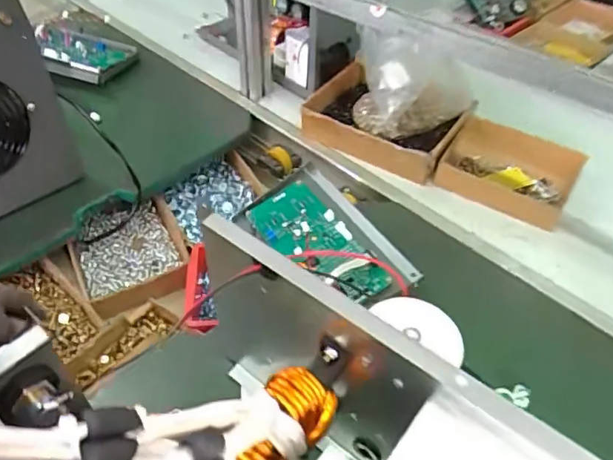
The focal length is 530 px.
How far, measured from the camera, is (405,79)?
735 mm

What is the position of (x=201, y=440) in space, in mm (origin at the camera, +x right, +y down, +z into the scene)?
(-48, 96, 241)

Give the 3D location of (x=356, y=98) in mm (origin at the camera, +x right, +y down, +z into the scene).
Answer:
(78, -208, 841)

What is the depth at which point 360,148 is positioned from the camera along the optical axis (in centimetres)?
80.0

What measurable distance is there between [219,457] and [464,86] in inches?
26.73

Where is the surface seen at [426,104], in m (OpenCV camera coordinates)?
(0.179, -0.188, 0.800)

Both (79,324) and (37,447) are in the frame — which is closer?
(37,447)

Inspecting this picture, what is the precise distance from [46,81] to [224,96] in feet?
1.128

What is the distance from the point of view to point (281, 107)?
0.894m

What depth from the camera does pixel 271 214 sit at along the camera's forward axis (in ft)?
2.219

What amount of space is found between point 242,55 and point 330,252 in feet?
1.531

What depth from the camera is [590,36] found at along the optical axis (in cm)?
126.3

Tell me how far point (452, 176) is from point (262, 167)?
0.964 feet

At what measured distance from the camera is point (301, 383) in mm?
369

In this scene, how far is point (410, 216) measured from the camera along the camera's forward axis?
746mm

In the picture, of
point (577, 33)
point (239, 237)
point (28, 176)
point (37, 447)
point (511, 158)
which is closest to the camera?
point (37, 447)

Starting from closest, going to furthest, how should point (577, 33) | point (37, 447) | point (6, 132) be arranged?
point (37, 447), point (6, 132), point (577, 33)

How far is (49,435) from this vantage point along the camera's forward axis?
0.768 ft

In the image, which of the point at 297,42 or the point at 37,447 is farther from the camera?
the point at 297,42

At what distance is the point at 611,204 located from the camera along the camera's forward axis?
2.712ft

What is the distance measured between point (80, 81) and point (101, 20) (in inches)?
7.19

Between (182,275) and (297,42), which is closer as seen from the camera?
(182,275)

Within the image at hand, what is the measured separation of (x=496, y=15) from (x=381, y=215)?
26.65 inches
